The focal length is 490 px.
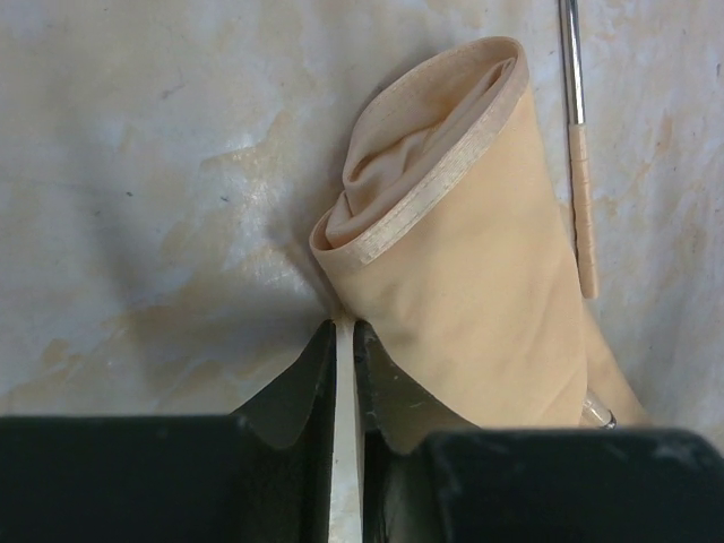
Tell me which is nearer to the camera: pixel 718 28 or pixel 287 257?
pixel 287 257

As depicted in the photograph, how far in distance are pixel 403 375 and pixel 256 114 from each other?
7.6 centimetres

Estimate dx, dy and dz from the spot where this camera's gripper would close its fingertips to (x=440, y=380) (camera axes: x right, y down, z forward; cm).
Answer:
(3.0, 1.6, 0.9)

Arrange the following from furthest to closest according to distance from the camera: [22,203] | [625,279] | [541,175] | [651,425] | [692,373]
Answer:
[692,373], [651,425], [625,279], [541,175], [22,203]

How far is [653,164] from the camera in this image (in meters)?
0.245

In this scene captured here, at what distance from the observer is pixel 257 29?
122 millimetres

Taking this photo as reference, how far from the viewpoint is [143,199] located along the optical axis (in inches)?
4.51

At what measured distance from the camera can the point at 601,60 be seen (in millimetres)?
204

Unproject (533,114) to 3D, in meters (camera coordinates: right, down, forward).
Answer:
(0.052, -0.048, 0.151)

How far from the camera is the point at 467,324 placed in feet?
0.512

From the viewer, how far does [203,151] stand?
0.394ft

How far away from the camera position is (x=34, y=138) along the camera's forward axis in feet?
0.327

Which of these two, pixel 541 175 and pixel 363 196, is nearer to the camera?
pixel 363 196

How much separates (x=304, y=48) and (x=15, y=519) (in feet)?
0.413

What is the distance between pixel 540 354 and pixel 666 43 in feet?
0.538

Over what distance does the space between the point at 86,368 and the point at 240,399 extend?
43 millimetres

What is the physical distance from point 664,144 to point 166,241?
9.58 inches

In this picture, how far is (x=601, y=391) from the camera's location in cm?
23.9

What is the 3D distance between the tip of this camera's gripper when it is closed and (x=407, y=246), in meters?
0.035

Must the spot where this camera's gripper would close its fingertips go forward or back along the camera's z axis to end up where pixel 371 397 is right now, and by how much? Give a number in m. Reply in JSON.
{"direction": "back", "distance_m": 0.060}

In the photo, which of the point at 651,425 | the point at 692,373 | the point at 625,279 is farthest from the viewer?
the point at 692,373

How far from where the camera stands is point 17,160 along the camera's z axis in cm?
9.9

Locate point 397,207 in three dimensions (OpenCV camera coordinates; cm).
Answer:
(0.9, -1.6, 12.2)

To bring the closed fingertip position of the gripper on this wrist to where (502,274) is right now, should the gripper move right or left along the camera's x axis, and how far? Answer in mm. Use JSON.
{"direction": "right", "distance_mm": 51}

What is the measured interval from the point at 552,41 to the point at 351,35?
0.091 m

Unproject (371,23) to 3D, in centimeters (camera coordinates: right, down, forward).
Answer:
(0.3, -7.1, 14.0)

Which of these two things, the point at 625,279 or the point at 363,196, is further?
the point at 625,279
